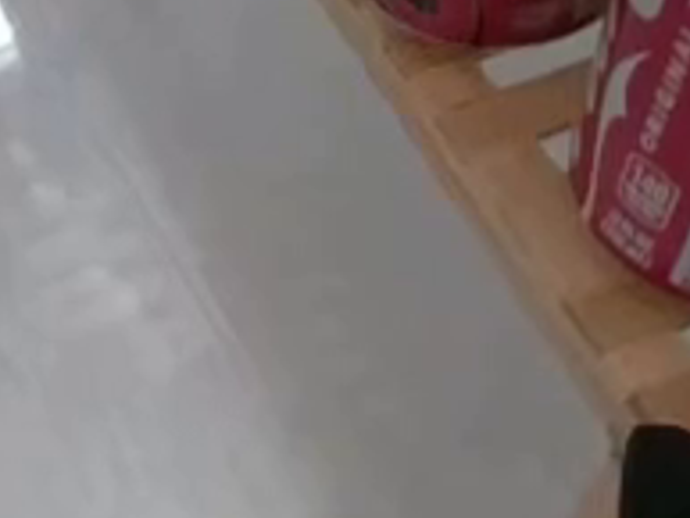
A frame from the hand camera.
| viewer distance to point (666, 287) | 24 centimeters |
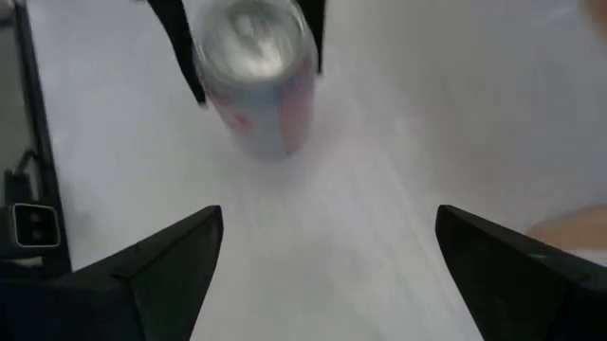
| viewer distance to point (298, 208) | 32 centimeters |
